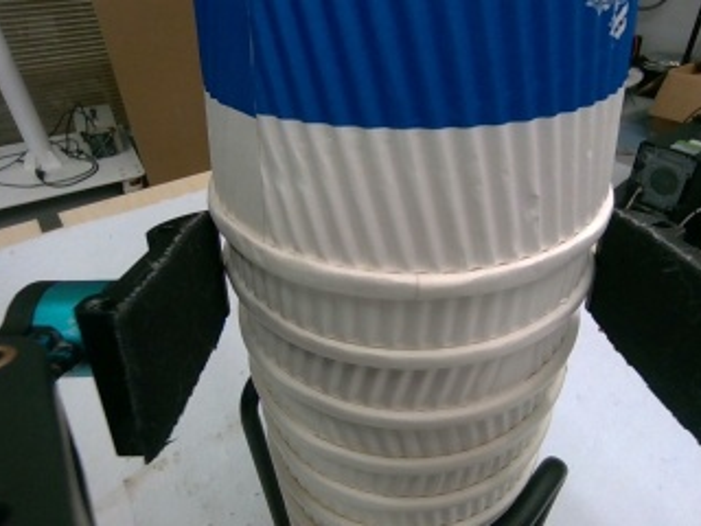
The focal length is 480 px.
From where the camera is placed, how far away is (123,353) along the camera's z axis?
6.9 centimetres

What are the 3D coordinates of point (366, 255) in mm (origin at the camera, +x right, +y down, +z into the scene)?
(2, -1, 61)

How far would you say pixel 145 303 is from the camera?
0.075 metres

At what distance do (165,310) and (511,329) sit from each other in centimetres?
5.6

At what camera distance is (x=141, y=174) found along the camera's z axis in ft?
6.326

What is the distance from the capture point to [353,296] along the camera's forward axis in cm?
6.3

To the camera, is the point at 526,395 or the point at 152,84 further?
the point at 152,84

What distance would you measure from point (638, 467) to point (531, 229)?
0.859ft

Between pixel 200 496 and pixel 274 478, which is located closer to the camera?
pixel 274 478

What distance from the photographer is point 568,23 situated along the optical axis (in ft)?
0.166

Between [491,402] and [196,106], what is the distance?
1937 millimetres

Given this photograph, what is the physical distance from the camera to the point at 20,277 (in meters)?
0.427

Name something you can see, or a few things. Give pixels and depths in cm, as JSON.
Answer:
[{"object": "white cup rims", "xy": [410, 286], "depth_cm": 6.1}]

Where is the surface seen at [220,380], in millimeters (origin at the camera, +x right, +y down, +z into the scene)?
(-86, 78, 320)

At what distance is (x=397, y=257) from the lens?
0.060 metres

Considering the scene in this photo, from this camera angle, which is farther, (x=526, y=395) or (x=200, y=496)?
(x=200, y=496)

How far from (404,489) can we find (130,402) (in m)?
0.050

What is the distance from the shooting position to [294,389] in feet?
0.261
